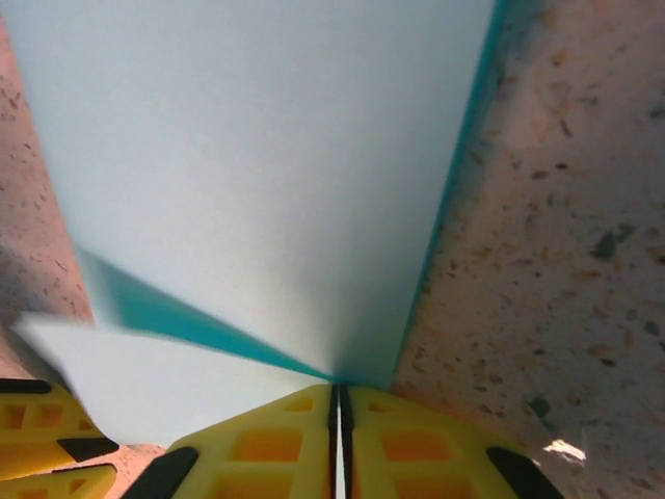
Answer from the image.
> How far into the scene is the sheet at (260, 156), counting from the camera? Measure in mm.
76 mm
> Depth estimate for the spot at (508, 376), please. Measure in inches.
2.8 in
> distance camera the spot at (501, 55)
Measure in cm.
5.1 cm
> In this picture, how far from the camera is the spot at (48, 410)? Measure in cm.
17.4 cm
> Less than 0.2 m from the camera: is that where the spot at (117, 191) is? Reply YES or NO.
YES
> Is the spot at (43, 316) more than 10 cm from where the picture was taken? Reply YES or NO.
YES
